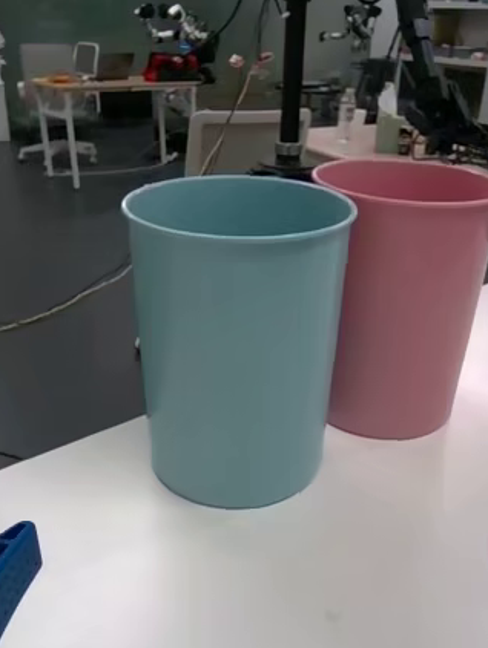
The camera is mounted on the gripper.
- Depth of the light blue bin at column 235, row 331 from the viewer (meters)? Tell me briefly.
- It's 0.39 metres away.
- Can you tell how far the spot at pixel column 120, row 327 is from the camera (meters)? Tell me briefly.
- Close to 2.65 metres.
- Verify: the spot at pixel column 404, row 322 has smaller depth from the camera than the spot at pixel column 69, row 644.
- No
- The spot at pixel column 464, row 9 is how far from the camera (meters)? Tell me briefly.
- About 6.81 metres.
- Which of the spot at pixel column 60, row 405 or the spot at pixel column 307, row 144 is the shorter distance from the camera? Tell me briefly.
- The spot at pixel column 60, row 405 is in front.
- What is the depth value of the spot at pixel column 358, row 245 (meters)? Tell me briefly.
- Approximately 0.47 metres.
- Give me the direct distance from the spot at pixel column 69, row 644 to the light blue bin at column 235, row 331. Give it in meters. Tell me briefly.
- It comes to 0.22 metres.
